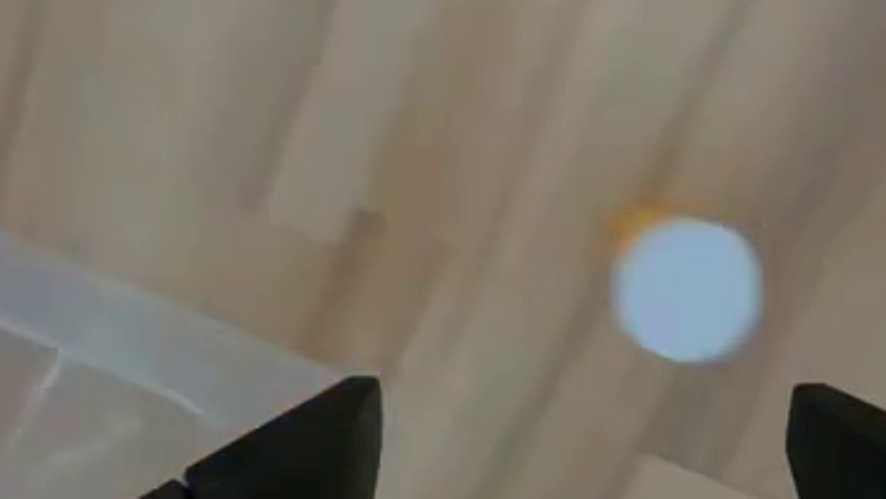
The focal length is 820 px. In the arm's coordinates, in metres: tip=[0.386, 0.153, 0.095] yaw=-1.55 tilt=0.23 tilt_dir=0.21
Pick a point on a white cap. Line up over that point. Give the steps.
White cap: pixel (685, 286)
Going straight down, the gripper lands at: (586, 312)
Gap right in the image: about 0.016 m
Gap up in the image: about 0.014 m
Image right, in the arm's axes = (cos(yaw), sin(yaw)) = (cos(-1.55), sin(-1.55)) = (0.021, -1.000)
Image up, in the arm's axes = (-sin(yaw), cos(yaw)) = (1.000, 0.021)
Move = gap right * image right + gap up * image up = 0.016 * (0.021, -1.000) + 0.014 * (1.000, 0.021) = (0.014, -0.016) m
New position = tip + move = (0.386, 0.153) + (0.014, -0.016) = (0.400, 0.137) m
Length of the move = sqrt(0.014^2 + (-0.016)^2) = 0.021 m
Lined up to begin with (within 0.02 m)? 0.021 >= 0.02, so no
